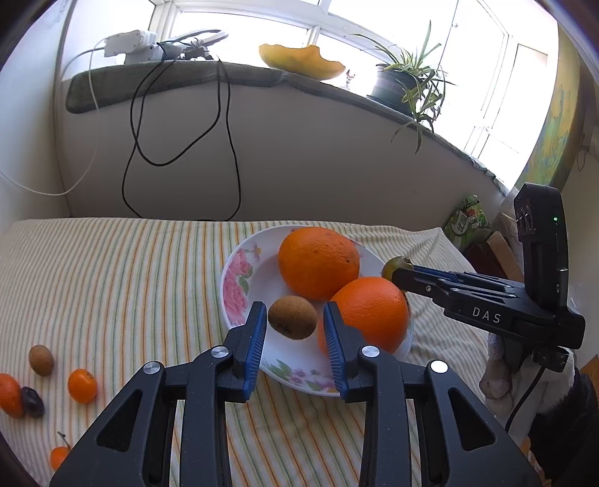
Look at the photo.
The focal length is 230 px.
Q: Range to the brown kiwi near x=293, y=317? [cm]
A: approx. 10.9 centimetres
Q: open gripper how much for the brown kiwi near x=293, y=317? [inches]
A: approx. 1.0 inches
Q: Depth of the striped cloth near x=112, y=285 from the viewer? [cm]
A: approx. 16.3 centimetres
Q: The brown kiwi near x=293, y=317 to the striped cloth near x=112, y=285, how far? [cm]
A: approx. 17.6 centimetres
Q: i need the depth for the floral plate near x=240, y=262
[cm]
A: approx. 19.5 centimetres
